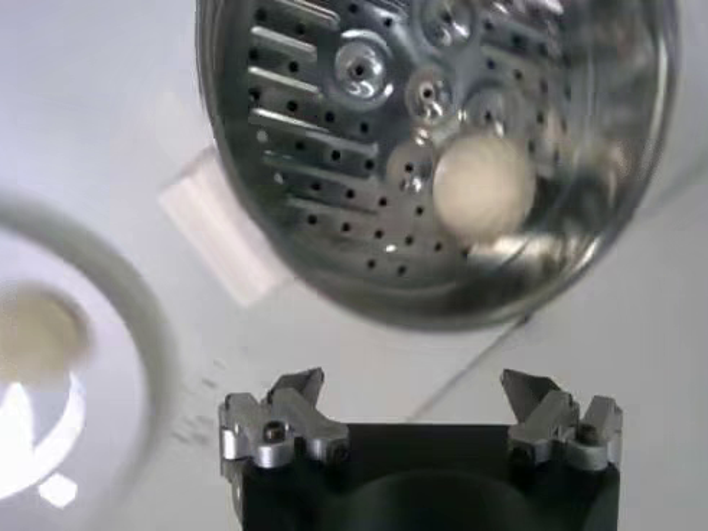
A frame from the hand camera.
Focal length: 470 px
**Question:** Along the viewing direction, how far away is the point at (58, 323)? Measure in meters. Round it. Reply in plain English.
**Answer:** The estimated depth of the point at (58, 323) from the camera is 0.42 meters.

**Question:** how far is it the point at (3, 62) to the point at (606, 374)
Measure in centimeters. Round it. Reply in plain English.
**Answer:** The straight-line distance between the point at (3, 62) and the point at (606, 374) is 58 centimeters.

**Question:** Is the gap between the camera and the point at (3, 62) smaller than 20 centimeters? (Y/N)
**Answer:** N

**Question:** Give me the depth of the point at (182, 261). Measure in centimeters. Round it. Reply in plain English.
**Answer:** From the lens, the point at (182, 261) is about 45 centimeters away.

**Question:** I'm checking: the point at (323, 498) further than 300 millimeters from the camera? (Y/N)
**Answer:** N

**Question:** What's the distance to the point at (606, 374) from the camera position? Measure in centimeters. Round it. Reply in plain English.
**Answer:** The depth of the point at (606, 374) is 43 centimeters.

